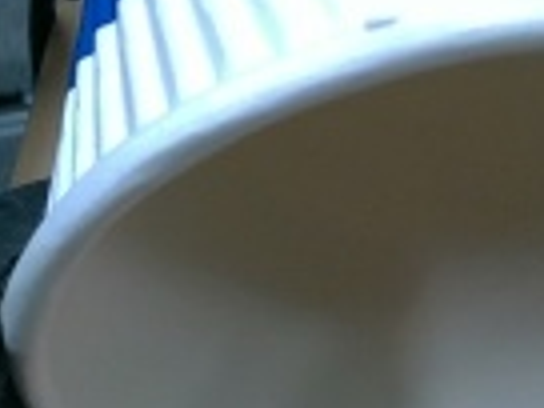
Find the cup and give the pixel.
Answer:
(410,90)

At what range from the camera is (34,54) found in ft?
1.24

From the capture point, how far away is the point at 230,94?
49mm

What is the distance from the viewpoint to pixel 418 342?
95 millimetres

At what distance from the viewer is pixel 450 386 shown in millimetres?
95

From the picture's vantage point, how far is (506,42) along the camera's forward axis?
49 millimetres

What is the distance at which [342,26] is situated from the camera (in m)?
0.05

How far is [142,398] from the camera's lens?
83mm
